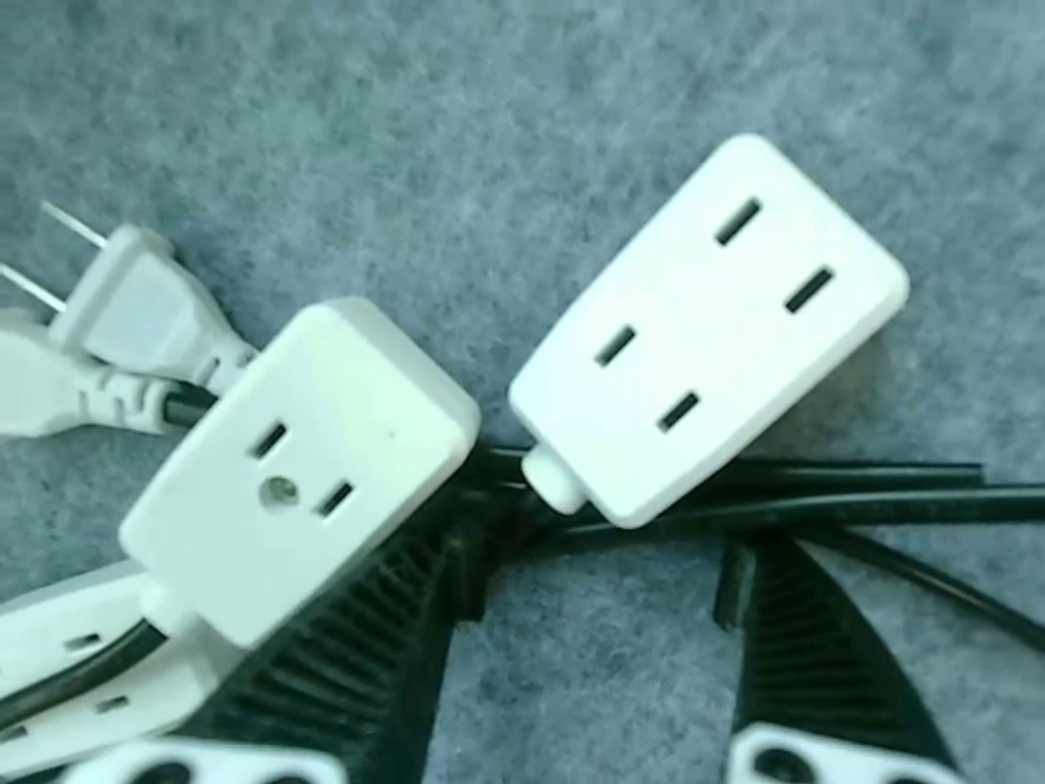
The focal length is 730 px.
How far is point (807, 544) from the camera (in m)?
0.149
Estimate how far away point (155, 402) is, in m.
0.165
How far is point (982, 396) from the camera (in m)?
0.142
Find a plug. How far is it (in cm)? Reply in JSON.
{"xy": [748, 286], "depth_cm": 11.1}
